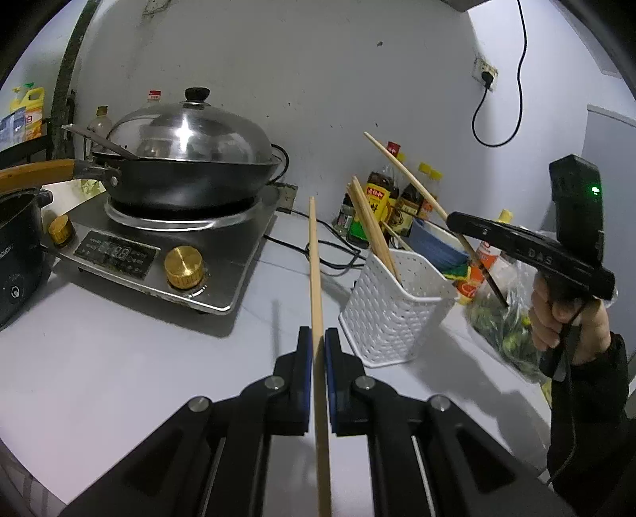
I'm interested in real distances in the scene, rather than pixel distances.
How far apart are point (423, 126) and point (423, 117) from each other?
0.026 m

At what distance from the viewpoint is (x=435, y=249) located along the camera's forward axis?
0.464 m

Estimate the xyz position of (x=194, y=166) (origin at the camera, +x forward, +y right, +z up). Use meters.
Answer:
(0.223, -0.129, 0.113)

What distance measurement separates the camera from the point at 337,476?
0.527 feet

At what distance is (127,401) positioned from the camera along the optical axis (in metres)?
0.155

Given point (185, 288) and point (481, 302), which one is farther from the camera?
point (481, 302)

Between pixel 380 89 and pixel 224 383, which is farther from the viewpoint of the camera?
pixel 380 89

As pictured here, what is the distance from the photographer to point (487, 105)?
0.472 m

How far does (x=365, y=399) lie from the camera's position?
0.074 meters

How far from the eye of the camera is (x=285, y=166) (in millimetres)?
591

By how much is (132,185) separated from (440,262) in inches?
21.67

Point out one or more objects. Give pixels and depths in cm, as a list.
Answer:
- chopstick (317,275): 15.8 cm
- dark matt wok (191,181): 23.7 cm
- wok lid (187,137): 23.3 cm
- brushed steel cooker (223,284): 23.2 cm
- holder (392,308): 24.3 cm

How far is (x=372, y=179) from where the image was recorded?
50.9 cm

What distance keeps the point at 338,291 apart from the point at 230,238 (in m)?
0.202

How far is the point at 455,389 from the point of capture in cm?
27.8

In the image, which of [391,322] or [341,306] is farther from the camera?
[341,306]

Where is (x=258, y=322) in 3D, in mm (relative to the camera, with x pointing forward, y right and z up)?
(301, -72, -65)

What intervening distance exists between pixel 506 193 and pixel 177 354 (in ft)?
3.195
